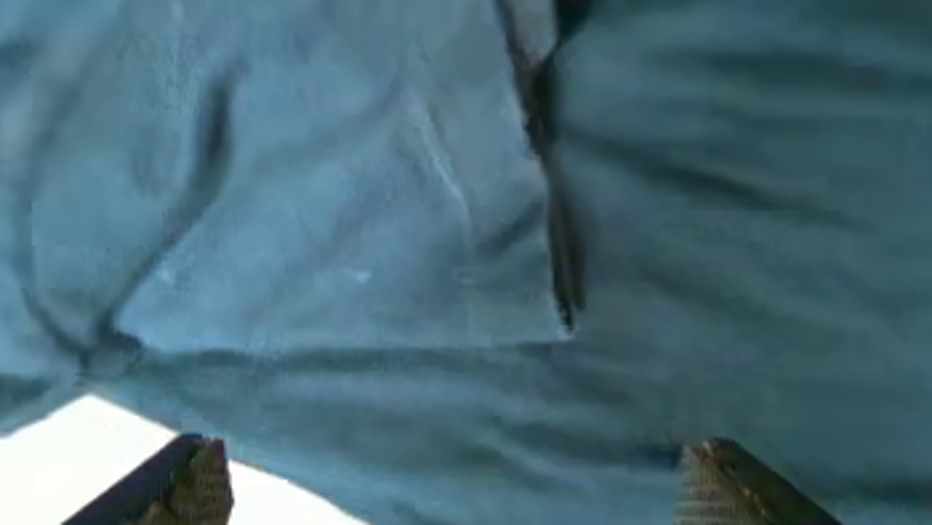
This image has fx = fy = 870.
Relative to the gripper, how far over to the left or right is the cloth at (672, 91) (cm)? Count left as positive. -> -4.3
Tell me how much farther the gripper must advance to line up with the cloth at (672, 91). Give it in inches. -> 3.4
